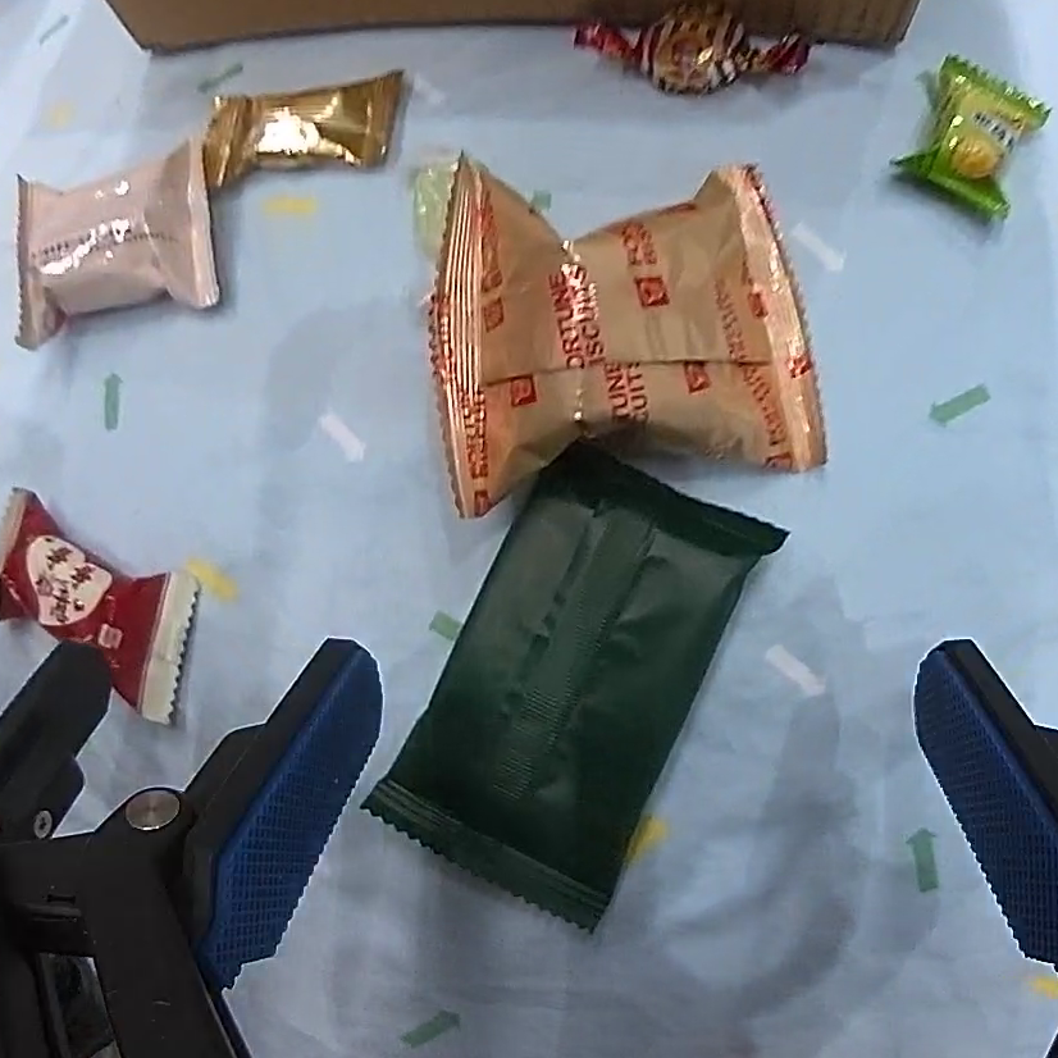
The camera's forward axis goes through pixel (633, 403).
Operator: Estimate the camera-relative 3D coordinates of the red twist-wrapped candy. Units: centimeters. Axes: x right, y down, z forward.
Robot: (1.1, -9.1, 17.7)
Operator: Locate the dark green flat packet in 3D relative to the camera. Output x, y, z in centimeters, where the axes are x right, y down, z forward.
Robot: (-1.5, 5.0, 14.7)
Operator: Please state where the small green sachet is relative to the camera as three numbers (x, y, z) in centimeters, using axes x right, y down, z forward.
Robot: (7.8, -7.0, 17.1)
